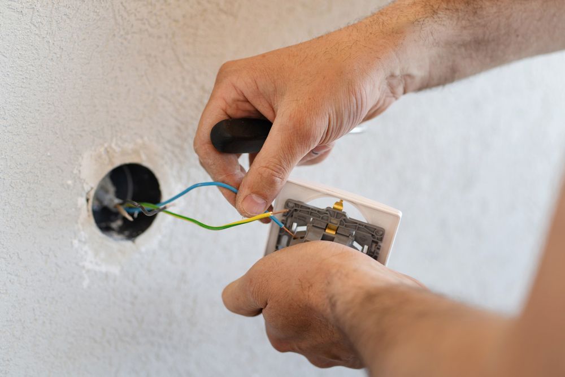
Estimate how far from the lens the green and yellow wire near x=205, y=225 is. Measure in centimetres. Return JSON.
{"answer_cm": 47.7}

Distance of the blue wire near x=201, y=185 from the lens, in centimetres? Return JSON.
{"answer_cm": 45.5}

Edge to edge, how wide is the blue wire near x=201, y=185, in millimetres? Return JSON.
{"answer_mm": 3}

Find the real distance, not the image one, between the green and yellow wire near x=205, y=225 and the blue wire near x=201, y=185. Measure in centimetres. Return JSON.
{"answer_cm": 3.5}

